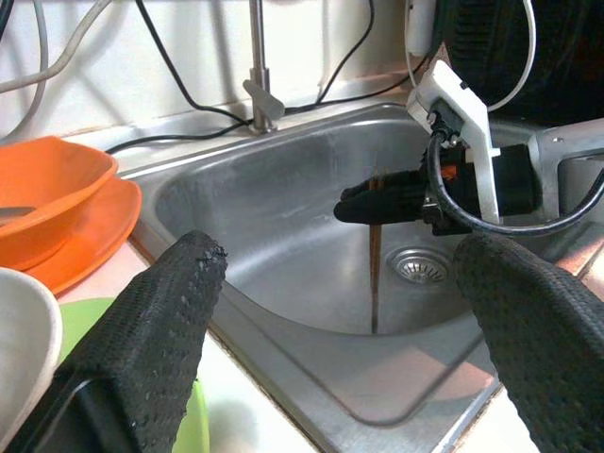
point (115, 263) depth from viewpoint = 29.1 cm
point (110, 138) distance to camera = 48.0 cm
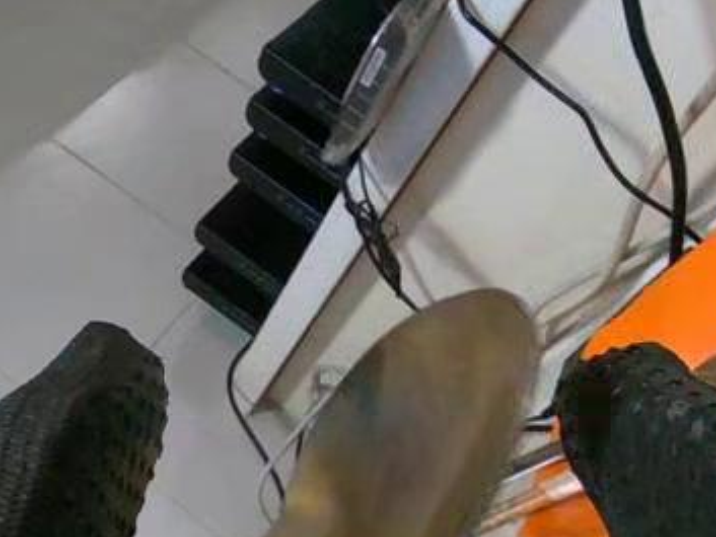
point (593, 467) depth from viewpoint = 9.5 cm
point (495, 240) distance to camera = 58.1 cm
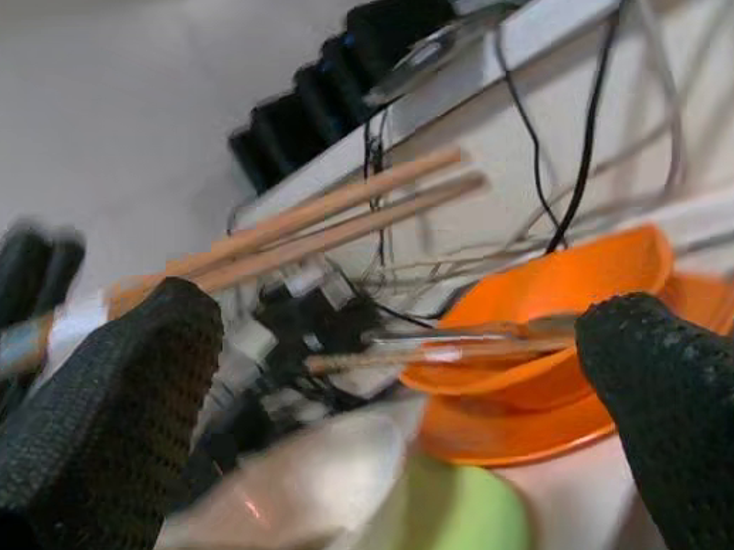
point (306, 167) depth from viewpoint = 71.3 cm
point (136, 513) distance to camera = 6.9 cm
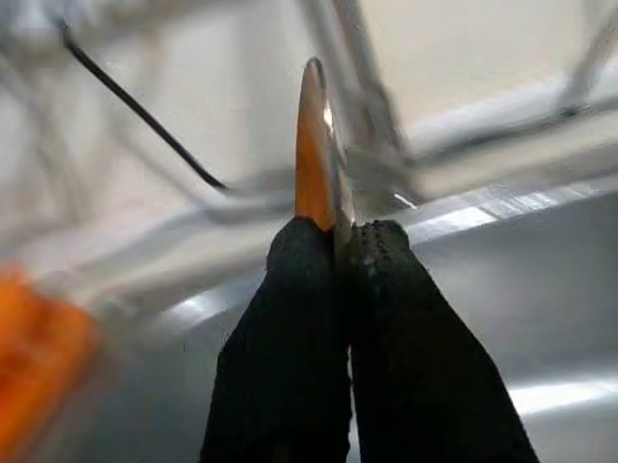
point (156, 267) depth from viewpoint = 44.5 cm
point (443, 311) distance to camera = 7.0 cm
